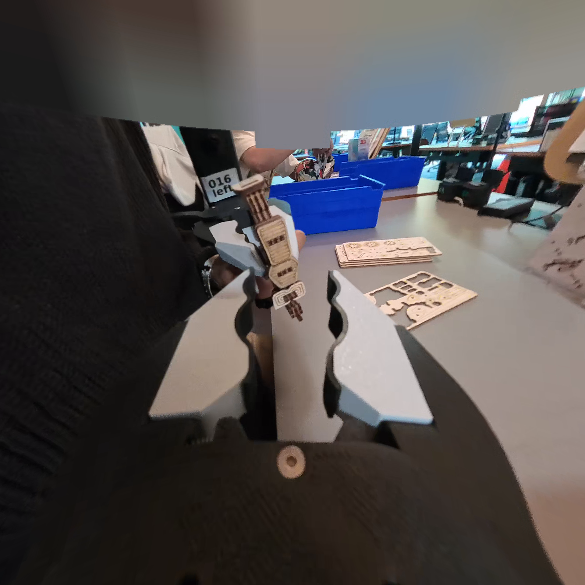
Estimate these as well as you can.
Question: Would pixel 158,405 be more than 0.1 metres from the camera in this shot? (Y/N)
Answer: N

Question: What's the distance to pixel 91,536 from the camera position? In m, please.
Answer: 0.041 metres

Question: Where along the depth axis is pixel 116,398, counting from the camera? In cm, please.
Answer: 6.6 centimetres

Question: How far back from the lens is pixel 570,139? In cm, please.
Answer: 35.5 centimetres

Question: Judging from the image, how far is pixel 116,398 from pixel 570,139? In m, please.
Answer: 0.590 metres

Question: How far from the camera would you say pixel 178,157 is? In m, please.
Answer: 1.391 metres

